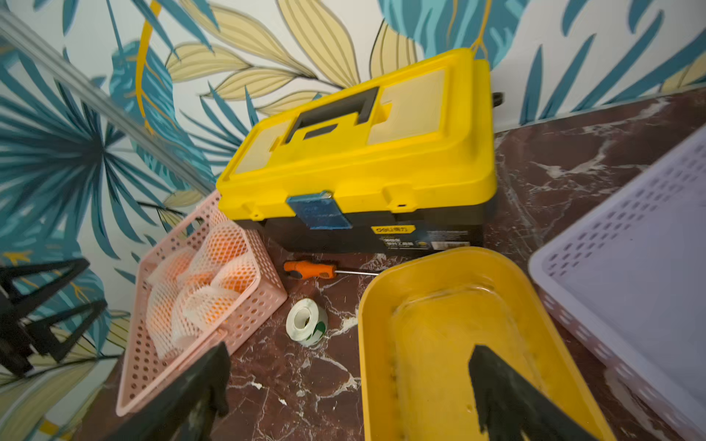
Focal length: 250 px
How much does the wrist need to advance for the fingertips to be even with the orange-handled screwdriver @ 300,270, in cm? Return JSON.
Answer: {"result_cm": 26.1}
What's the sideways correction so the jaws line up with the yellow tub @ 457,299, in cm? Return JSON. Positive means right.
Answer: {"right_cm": 12.8}
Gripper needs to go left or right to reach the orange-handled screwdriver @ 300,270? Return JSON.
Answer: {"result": "left"}
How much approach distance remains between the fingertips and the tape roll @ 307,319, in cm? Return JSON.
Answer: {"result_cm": 19.5}
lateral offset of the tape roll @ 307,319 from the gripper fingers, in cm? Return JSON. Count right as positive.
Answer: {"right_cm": -5.9}
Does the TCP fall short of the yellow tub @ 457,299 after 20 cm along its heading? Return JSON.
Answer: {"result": false}
